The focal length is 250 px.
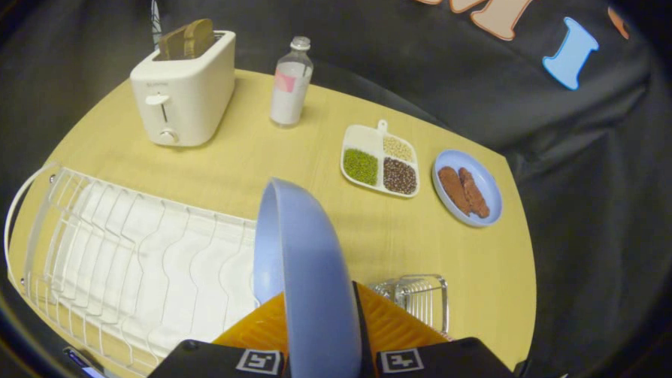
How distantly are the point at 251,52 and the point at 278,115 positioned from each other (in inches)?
18.10

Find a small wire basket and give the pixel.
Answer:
(422, 298)

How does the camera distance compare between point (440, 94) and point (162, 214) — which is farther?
point (440, 94)

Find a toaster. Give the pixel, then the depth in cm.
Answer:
(183, 88), 26.7 cm

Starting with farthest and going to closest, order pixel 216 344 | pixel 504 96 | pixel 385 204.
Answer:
1. pixel 504 96
2. pixel 385 204
3. pixel 216 344

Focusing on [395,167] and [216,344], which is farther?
[395,167]

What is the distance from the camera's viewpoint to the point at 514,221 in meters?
0.523

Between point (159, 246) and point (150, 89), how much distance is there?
0.840 ft

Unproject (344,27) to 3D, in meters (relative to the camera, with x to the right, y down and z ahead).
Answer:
(0.025, -0.523, 0.550)

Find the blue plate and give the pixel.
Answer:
[305, 287]

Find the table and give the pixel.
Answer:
[493,280]

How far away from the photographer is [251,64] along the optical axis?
0.707 m

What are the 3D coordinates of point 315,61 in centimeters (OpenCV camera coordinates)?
(-6.5, -46.0, 67.8)

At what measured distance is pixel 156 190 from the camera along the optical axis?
1.032 feet

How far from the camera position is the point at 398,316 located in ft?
0.320

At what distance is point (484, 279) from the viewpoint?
1.298 ft

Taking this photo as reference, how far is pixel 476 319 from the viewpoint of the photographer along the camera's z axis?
1.120 feet

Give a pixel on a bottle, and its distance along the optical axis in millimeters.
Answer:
(291, 83), 371 millimeters

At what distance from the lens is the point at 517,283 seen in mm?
413

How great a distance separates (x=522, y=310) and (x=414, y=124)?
607mm

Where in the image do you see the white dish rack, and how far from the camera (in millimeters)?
(132, 264), 234 millimeters

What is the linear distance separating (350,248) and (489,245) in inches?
12.90

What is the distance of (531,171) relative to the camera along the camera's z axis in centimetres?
73.9
